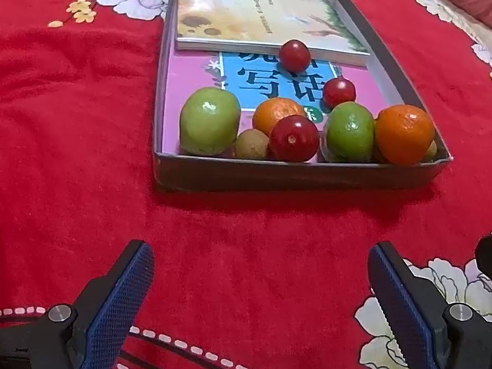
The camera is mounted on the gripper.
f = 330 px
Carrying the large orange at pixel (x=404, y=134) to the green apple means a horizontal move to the left in the frame.
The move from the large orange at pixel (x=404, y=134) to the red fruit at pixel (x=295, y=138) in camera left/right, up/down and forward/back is 72 millimeters left, 3 millimeters down and 5 millimeters back.
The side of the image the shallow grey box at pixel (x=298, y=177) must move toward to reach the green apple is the left.
